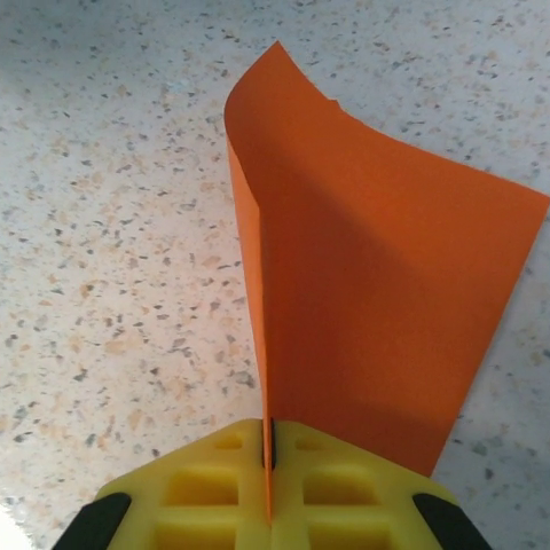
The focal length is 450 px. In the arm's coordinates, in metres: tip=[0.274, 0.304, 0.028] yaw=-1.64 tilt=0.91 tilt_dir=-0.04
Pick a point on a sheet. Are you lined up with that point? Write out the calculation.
Sheet: at (377, 309)
Where the gripper would land, going straight down: (274, 453)
Gap right in the picture ≈ 0.029 m
Gap up in the picture ≈ 0.036 m
Picture right, in the arm's axes = (cos(yaw), sin(yaw)) = (cos(-1.64), sin(-1.64)) = (-0.069, -0.998)
Picture up, in the arm's axes = (-sin(yaw), cos(yaw)) = (0.998, -0.069)
Move = gap right × picture right + gap up × picture up = 0.029 × (-0.069, -0.998) + 0.036 × (0.998, -0.069) = (0.034, -0.031) m
Target = tip + move = (0.274, 0.304) + (0.034, -0.031) = (0.308, 0.273) m
Distance to move = √(0.034² + (-0.031)²) = 0.046 m
Lined up (within 0.02 m)? 0.046 ≥ 0.02, so no
